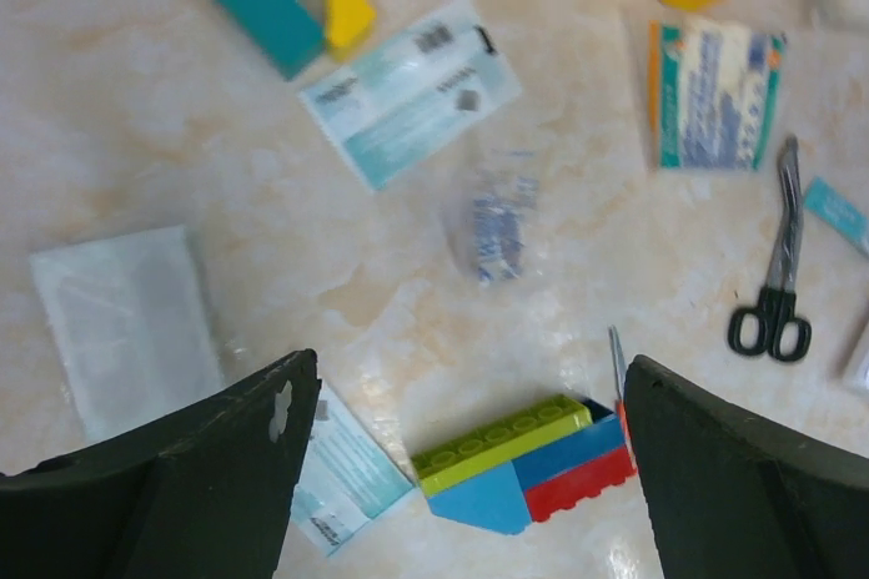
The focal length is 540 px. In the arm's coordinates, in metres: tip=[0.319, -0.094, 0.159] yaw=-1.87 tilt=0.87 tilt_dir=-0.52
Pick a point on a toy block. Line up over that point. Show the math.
Toy block: at (530, 461)
Spot straight below the gripper: (398, 328)
Gap right in the image ≈ 0.066 m
Gap up in the image ≈ -0.068 m
Image right, in the arm's axes = (cos(yaw), sin(yaw)) = (cos(-1.87), sin(-1.87)) = (-0.295, -0.956)
Image up, in the arm's axes = (-sin(yaw), cos(yaw)) = (0.956, -0.295)
Move = gap right × image right + gap up × image up = 0.066 × (-0.295, -0.956) + (-0.068) × (0.956, -0.295) = (-0.084, -0.043) m
Target = tip + move = (0.319, -0.094) + (-0.084, -0.043) = (0.235, -0.137) m
Length of the move = √((-0.084)² + (-0.043)²) = 0.094 m
Already lined up (within 0.02 m)? 0.094 ≥ 0.02, so no
